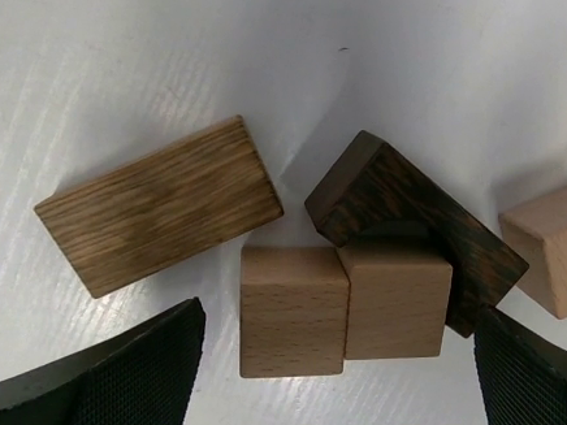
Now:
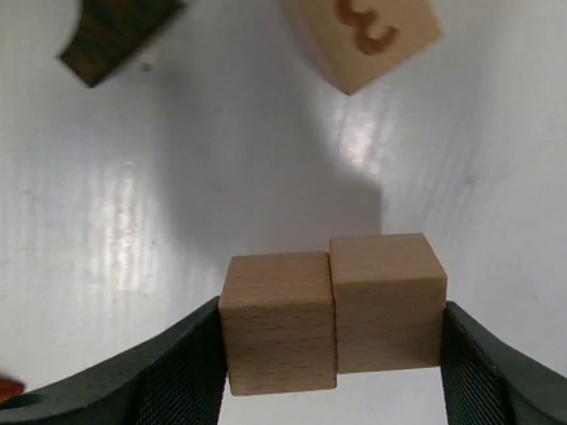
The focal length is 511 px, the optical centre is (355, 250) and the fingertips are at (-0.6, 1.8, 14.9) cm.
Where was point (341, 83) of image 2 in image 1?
[556, 310]
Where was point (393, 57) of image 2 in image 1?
out of view
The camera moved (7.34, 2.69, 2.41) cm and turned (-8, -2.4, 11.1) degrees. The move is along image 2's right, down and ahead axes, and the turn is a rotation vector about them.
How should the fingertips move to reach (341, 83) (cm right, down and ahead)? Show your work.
Match in image 1: (556, 310)
Lens distortion: small
Corrected for the turn = (556, 310) rotated by (8, 2.4, -11.1) degrees = (582, 197)
Parallax in x = 582 - 341 = 241 px
Pixels from centre = 582 - 355 = 227 px
Depth = (focal length * move right - pixels from centre * move ahead) / parallax = (511 * 7.34 - 227 * 2.41) / 241 = (3750.74 - 547.07) / 241 = 3203.67 / 241 = 13.3 cm
Right of the camera = (x - centre x) * depth / focal length = (341 - 355) * 13.3 / 511 = -0.4 cm
Down from the camera = (y - centre y) * depth / focal length = (83 - 250) * 13.3 / 511 = -4.3 cm
Offset = (right, down, depth) - fingertips = (-0.4, -4.3, 13.3) - (-0.6, 1.8, 14.9) = (0.2, -6.1, -1.6) cm
If I closed now, would that point be between the fingertips? no
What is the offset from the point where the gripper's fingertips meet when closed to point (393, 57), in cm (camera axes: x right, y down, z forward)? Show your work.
Match in image 1: out of view, so can't triangulate
Estimated depth ~ 13.1 cm
Right of the camera = (x - centre x) * depth / focal length = (393 - 355) * 13.1 / 511 = 1.0 cm
Down from the camera = (y - centre y) * depth / focal length = (57 - 250) * 13.1 / 511 = -4.9 cm
Offset = (right, down, depth) - fingertips = (1.0, -4.9, 13.1) - (-0.6, 1.8, 14.9) = (1.6, -6.7, -1.8) cm
If I closed now, would that point be between the fingertips? no
